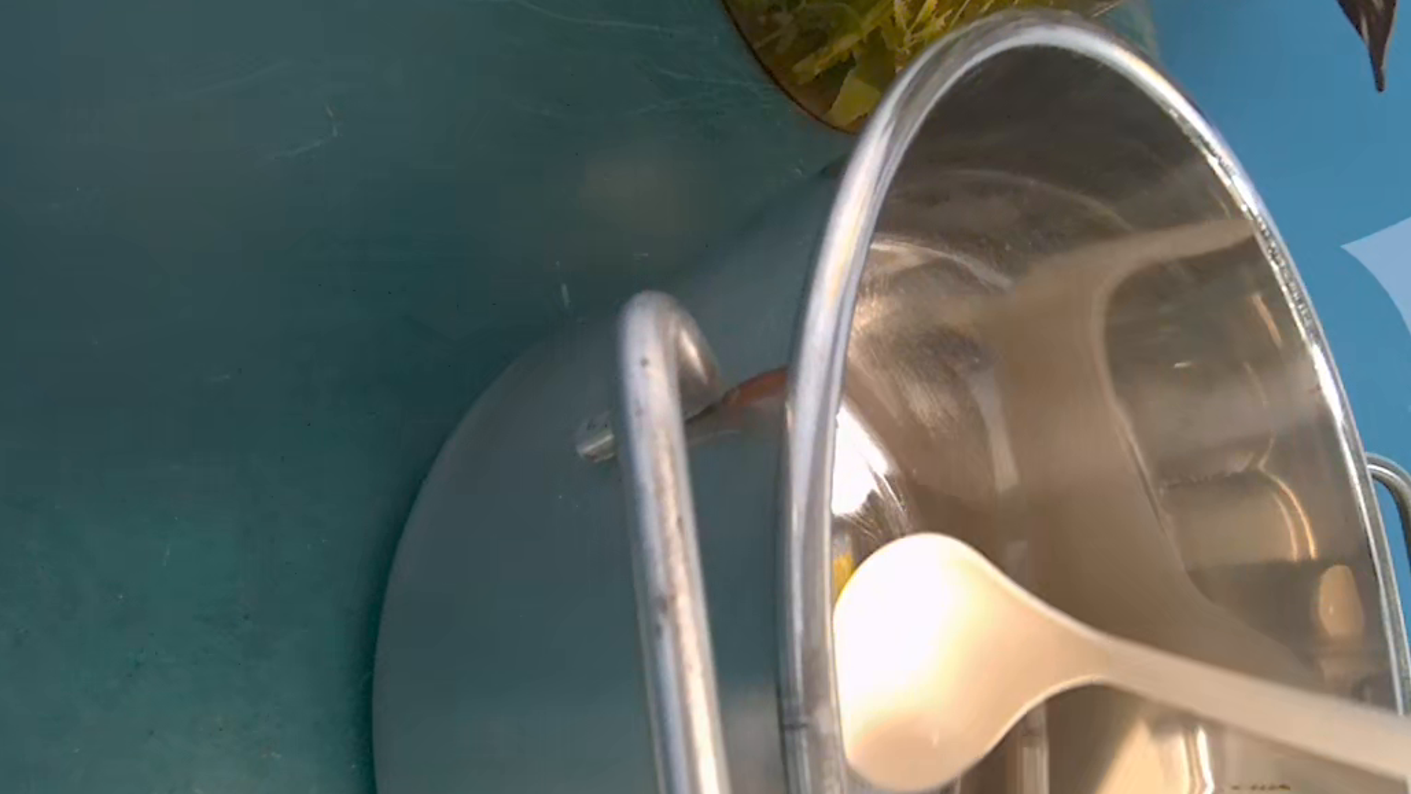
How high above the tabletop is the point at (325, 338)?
~0.000 metres
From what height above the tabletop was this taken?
~0.246 metres
